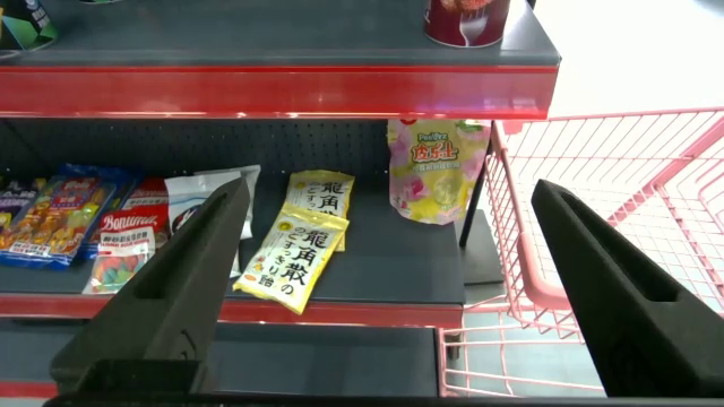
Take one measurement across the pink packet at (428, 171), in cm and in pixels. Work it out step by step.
True size ≈ 15.8 cm
Edge pixels: (389, 171), (480, 171)
Size in pixels = 480 − 389 = 91 px
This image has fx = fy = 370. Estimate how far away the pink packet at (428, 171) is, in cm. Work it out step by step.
Distance from the camera = focal length × true size ÷ size in pixels = 370 × 15.8 ÷ 91 = 64.2 cm
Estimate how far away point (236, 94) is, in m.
0.294
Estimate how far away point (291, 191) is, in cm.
74.0
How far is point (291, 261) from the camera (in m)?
0.628
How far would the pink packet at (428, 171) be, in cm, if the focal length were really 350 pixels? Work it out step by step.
Distance from the camera = focal length × true size ÷ size in pixels = 350 × 15.8 ÷ 91 = 60.8 cm
